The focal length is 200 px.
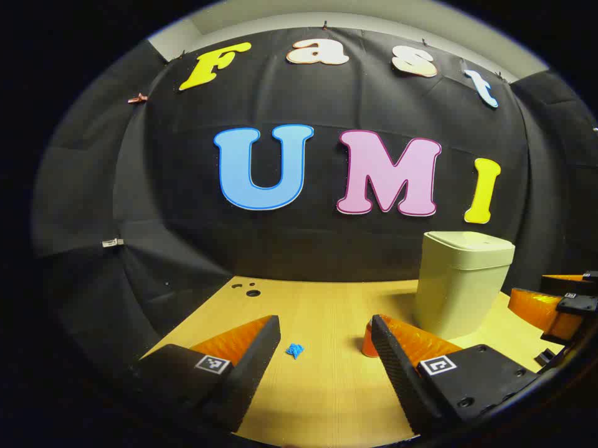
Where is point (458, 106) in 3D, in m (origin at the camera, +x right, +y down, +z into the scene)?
(0.599, -0.549, 0.456)

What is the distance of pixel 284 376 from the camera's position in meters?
0.297

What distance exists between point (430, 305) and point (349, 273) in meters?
0.366

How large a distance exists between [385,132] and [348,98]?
18.8 cm

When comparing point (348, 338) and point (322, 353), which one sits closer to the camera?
point (322, 353)

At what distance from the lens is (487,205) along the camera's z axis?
0.538 metres

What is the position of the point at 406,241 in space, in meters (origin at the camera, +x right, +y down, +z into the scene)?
(0.387, 0.069, 0.643)

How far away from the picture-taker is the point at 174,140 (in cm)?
61.3

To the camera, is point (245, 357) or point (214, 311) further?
point (214, 311)

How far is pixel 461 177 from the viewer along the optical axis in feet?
1.761

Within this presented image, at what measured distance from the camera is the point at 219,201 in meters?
0.661

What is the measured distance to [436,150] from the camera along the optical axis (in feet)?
1.750

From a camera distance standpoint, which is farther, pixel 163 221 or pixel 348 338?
pixel 163 221

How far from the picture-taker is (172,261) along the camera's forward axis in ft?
2.272

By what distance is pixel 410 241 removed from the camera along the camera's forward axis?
64.1cm

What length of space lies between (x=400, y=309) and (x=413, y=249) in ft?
0.873

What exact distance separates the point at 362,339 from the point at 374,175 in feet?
1.811
